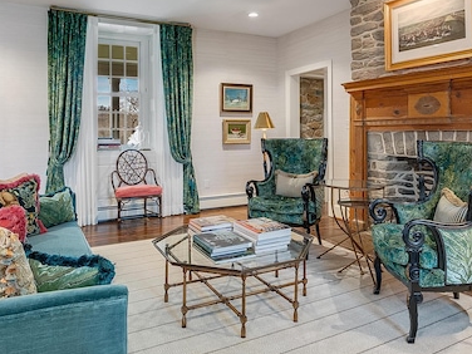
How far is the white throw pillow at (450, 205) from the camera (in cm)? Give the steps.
Endpoints: (447, 187), (447, 224)
Actual span ≈ 24.1 cm
Span in the image = 224 - 187 = 37 px
Focal length ≈ 380 px
Depth = focal length * actual span / span in the image = 380 * 24.1 / 37 = 247.5 cm
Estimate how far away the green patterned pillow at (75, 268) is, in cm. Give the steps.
Endpoints: (28, 262), (115, 275)
Actual span ≈ 33.5 cm
Span in the image = sqrt((115 - 28)^2 + (275 - 262)^2) = 88 px
Depth = focal length * actual span / span in the image = 380 * 33.5 / 88 = 144.7 cm
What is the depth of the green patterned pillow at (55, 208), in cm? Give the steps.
Endpoints: (69, 187), (46, 228)
Actual span ≈ 37.5 cm
Span in the image = sqrt((69 - 46)^2 + (228 - 187)^2) = 47 px
Depth = focal length * actual span / span in the image = 380 * 37.5 / 47 = 303.2 cm
